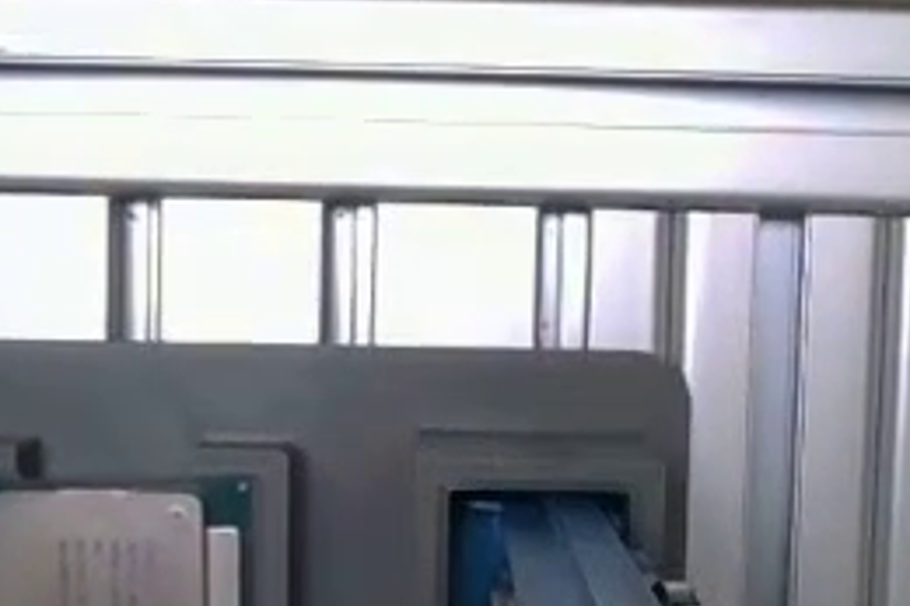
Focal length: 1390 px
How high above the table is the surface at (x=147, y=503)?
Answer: 1.8 cm
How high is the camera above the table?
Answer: 25.5 cm
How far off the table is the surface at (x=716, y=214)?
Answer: 0.0 cm
